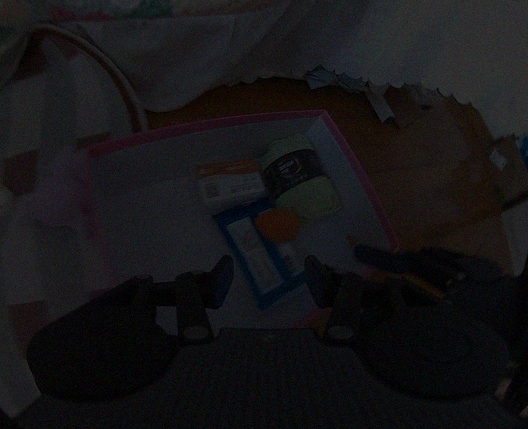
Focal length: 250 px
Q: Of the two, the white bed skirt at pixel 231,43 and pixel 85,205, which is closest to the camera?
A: pixel 85,205
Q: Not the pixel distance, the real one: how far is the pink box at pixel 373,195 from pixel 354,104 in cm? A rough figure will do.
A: ~37 centimetres
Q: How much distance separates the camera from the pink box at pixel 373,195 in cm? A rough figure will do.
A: ~28 centimetres
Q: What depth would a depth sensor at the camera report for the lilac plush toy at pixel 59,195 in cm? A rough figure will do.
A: ~20 centimetres
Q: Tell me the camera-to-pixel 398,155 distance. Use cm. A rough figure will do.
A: ~55 centimetres
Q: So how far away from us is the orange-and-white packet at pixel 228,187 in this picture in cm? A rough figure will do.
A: ~29 centimetres
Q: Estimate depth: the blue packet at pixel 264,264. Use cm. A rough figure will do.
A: ~28 centimetres
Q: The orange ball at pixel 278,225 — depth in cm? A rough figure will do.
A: ~28 centimetres
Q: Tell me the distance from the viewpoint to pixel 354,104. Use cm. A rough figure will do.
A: ~55 centimetres
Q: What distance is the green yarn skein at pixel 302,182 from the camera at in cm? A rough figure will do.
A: ~29 centimetres
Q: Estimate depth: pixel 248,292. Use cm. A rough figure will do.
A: ~28 centimetres
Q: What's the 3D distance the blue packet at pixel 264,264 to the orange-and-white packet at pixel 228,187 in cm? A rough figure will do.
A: ~10 centimetres
